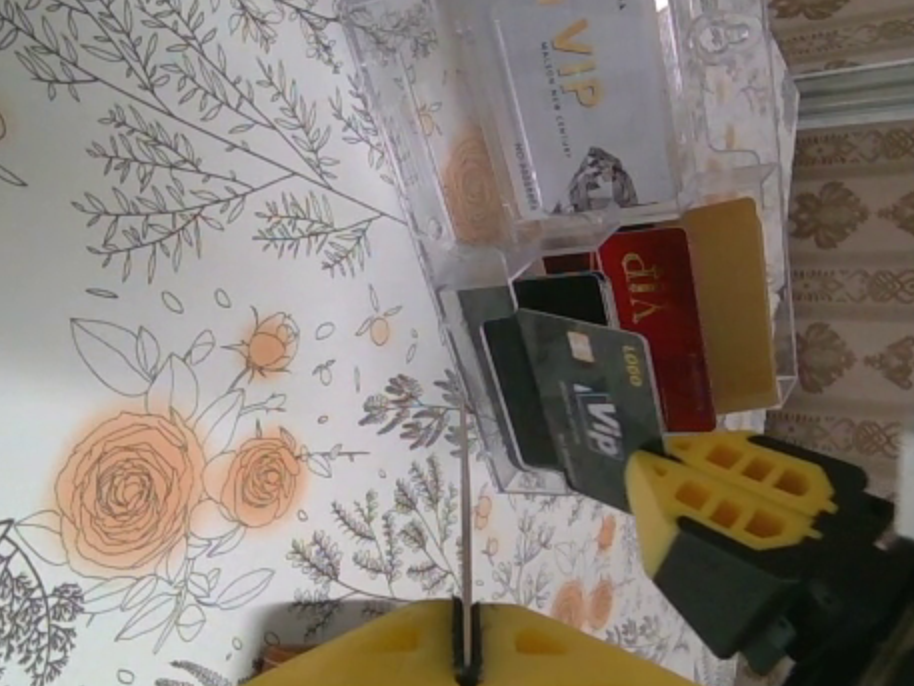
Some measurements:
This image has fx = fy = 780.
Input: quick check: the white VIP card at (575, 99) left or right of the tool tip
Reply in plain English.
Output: With respect to the fingers, the white VIP card at (575, 99) is located on the right.
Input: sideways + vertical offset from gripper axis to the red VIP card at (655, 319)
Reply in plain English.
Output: The alignment correction needed for the red VIP card at (655, 319) in the gripper's own frame is 7.2 cm right and 4.0 cm down.
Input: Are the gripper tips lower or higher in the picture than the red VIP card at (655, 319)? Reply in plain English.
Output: In the picture, the gripper tips appear lower than the red VIP card at (655, 319).
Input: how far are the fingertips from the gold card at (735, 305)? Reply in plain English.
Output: The distance from the fingertips to the gold card at (735, 305) is 22.5 cm.
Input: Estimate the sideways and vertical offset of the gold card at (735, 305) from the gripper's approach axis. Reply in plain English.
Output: The sideways and vertical offset from the gripper's axis to the gold card at (735, 305) is 10.2 cm right and 3.6 cm down.
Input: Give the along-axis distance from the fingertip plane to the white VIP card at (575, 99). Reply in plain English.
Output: To be level with the white VIP card at (575, 99), the gripper must still advance 19.2 cm.
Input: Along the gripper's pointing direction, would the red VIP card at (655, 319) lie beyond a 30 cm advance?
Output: No
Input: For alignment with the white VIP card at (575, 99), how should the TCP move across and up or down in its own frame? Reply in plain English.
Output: The sideways and vertical offset from the gripper's axis to the white VIP card at (575, 99) is 3.7 cm right and 3.7 cm up.
